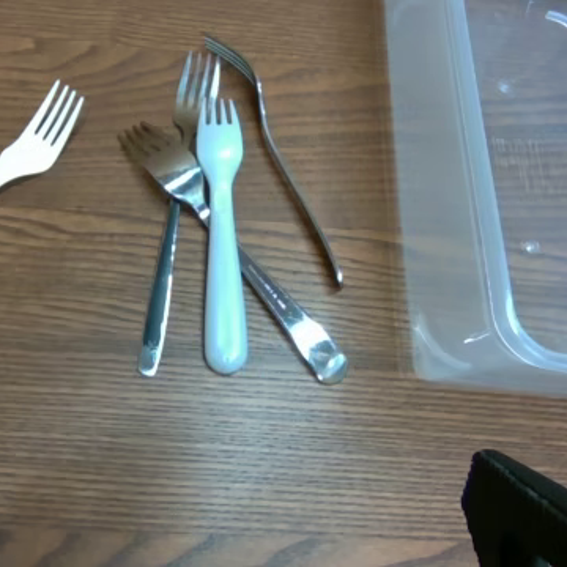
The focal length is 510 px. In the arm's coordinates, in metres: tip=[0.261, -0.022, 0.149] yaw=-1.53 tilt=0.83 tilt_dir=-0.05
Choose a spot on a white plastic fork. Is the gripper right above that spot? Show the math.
White plastic fork: pixel (219, 131)
Spot straight below the gripper: (181, 474)
Gap right in the picture ≈ 0.013 m
Gap up in the picture ≈ 0.180 m
Picture right, in the arm's axes = (cos(yaw), sin(yaw)) = (cos(-1.53), sin(-1.53)) = (0.041, -0.999)
Picture up, in the arm's axes = (-sin(yaw), cos(yaw)) = (0.999, 0.041)
Move = gap right · picture right + gap up · picture up = 0.013 · (0.041, -0.999) + 0.180 · (0.999, 0.041) = (0.180, -0.006) m
Target = tip + move = (0.261, -0.022) + (0.180, -0.006) = (0.441, -0.028) m
Length of the move = √(0.180² + (-0.006)²) = 0.180 m
Lined up (within 0.02 m)? 0.180 ≥ 0.02, so no
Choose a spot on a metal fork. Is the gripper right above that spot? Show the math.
Metal fork: pixel (219, 48)
Spot straight below the gripper: (181, 474)
Gap right in the picture ≈ 0.015 m
Gap up in the picture ≈ 0.261 m
Picture right, in the arm's axes = (cos(yaw), sin(yaw)) = (cos(-1.53), sin(-1.53)) = (0.041, -0.999)
Picture up, in the arm's axes = (-sin(yaw), cos(yaw)) = (0.999, 0.041)
Move = gap right · picture right + gap up · picture up = 0.015 · (0.041, -0.999) + 0.261 · (0.999, 0.041) = (0.261, -0.004) m
Target = tip + move = (0.261, -0.022) + (0.261, -0.004) = (0.522, -0.026) m
Length of the move = √(0.261² + (-0.004)²) = 0.261 m
Lined up (within 0.02 m)? 0.261 ≥ 0.02, so no
